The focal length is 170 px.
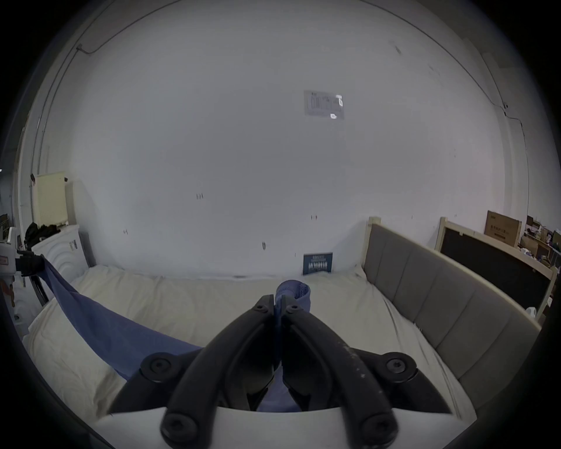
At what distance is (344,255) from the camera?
94.9 centimetres

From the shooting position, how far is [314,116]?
0.743m

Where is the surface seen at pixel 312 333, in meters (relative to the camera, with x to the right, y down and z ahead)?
(0.014, 0.049, 0.063)

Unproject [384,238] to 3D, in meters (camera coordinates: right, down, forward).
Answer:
(0.496, 0.064, 0.696)

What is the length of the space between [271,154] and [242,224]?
0.390 metres

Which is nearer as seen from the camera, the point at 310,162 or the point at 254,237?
the point at 310,162

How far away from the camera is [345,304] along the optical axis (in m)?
0.626

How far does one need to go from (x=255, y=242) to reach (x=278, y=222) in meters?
0.165

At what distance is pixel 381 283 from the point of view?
66.5cm

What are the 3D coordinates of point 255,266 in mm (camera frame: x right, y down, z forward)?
(-146, 239, 923)

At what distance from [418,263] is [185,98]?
53.50 inches

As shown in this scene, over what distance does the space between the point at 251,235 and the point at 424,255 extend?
31.52 inches

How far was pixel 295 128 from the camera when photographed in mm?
756

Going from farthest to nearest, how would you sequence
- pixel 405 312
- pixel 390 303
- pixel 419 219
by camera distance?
1. pixel 419 219
2. pixel 390 303
3. pixel 405 312

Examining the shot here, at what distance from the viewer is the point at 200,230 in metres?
0.849

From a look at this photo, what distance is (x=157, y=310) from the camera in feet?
1.769

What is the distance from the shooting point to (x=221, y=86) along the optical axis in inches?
25.90

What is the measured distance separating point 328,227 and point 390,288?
45.9cm

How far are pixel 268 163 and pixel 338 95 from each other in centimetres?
58.0

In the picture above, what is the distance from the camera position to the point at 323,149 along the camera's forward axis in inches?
31.18

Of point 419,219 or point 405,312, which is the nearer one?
point 405,312

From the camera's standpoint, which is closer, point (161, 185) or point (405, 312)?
point (405, 312)

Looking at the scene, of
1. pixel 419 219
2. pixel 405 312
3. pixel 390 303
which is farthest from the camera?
pixel 419 219
